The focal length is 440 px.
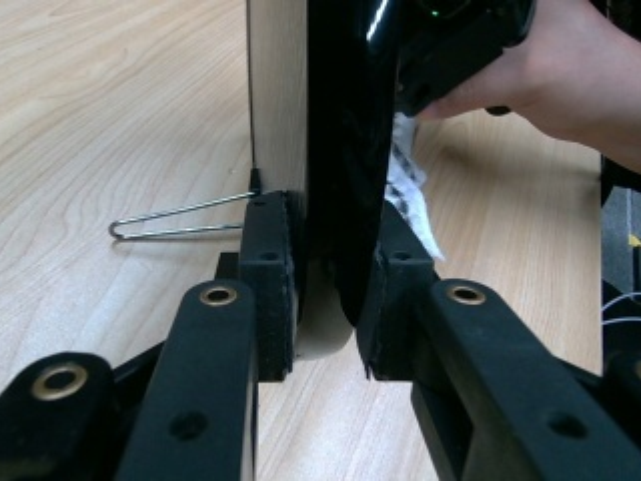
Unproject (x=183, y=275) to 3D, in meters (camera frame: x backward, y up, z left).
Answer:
(-0.207, -0.017, 0.067)

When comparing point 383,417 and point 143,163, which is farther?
point 143,163

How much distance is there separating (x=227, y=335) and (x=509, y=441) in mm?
40

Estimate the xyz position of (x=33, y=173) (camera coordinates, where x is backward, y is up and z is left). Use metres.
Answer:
(-0.214, 0.035, 0.150)

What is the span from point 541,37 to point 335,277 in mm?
190

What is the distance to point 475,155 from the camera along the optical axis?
33.7 centimetres

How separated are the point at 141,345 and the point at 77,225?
0.072 meters

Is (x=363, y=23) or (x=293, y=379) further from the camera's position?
(x=293, y=379)

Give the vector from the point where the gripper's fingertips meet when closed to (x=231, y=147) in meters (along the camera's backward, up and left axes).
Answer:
(-0.159, 0.053, 0.052)

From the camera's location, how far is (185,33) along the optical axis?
0.326 meters

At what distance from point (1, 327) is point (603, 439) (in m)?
0.201

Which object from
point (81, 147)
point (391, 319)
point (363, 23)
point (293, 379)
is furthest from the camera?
point (81, 147)

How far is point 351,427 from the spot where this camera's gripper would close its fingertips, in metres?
0.119

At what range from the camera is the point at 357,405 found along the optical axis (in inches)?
7.67

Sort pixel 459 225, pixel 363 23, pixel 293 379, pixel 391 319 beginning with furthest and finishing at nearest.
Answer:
pixel 459 225 → pixel 293 379 → pixel 391 319 → pixel 363 23

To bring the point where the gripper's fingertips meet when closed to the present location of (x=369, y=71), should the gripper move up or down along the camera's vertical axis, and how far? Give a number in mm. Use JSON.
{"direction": "up", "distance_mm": 22}

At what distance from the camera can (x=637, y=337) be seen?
1.256 ft

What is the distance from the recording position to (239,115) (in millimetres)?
287

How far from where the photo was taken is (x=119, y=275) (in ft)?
0.645

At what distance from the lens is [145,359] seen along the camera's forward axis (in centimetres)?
7.1

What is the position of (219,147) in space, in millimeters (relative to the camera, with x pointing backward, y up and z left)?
(-265, 57, 63)

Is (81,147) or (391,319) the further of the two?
(81,147)

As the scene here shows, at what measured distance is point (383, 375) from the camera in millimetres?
91

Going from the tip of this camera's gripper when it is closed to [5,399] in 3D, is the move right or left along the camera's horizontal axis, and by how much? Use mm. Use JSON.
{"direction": "left", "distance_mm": 37}

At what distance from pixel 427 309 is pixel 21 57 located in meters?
0.306

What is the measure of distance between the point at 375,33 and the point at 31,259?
0.190 metres

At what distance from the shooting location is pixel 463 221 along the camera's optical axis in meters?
0.288
